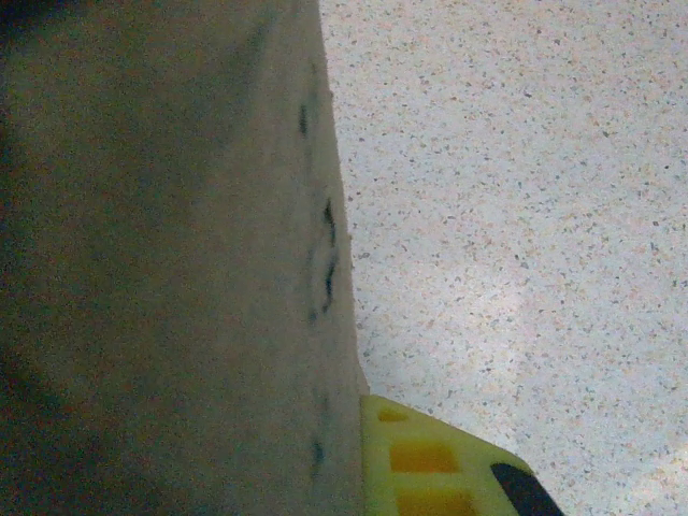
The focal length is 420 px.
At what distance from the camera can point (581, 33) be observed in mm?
290

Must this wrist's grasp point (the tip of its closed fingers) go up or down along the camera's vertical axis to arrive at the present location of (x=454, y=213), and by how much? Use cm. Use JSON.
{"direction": "up", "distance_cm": 6.6}

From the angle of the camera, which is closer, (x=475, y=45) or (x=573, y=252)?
(x=573, y=252)

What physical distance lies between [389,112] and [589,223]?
149 mm

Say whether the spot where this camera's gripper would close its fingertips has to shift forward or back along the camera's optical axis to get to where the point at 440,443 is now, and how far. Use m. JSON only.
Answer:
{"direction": "back", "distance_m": 0.023}

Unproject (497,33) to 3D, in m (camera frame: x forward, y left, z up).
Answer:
(0.292, -0.106, 0.160)

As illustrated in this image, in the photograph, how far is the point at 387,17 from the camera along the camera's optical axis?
29.5 centimetres

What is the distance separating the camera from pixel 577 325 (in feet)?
0.848

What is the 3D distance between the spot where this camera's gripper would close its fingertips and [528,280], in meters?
0.206

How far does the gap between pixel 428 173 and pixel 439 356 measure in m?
0.117

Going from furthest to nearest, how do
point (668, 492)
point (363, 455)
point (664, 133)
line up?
point (664, 133) > point (668, 492) > point (363, 455)

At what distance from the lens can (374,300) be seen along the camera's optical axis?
26.3 centimetres

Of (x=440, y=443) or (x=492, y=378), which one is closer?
(x=440, y=443)

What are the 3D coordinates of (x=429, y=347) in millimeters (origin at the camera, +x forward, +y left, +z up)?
(258, -51, -52)

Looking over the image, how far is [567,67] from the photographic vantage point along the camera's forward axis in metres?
0.287

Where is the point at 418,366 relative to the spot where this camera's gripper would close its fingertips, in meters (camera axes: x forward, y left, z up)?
(0.163, -0.043, -0.029)

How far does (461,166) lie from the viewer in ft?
0.907

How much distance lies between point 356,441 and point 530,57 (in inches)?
12.01

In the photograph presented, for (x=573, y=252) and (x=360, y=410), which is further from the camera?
(x=573, y=252)

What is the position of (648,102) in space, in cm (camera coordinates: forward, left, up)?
(28.1, -20.5, 10.8)

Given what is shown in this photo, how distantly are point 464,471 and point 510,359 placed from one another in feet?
0.701

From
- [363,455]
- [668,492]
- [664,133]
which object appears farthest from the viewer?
[664,133]

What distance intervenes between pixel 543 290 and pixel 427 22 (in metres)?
0.201

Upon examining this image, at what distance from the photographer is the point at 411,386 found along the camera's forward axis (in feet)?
0.835

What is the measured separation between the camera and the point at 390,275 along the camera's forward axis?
0.265 metres

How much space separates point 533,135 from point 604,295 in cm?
11.2

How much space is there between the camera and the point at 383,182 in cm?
27.5
